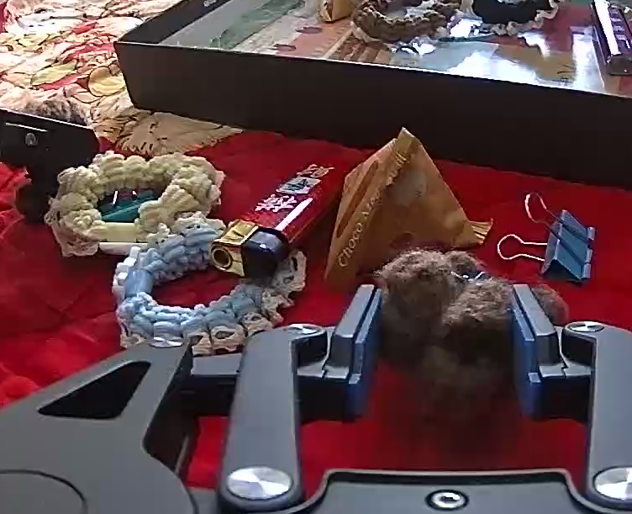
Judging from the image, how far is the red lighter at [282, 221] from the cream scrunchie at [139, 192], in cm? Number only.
7.5
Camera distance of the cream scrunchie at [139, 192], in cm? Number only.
25.7
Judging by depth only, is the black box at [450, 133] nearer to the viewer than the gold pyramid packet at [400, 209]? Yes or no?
no
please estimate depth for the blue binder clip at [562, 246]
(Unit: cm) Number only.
20.9
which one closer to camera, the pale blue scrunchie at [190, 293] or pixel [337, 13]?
pale blue scrunchie at [190, 293]
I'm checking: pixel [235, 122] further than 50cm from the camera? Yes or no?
no
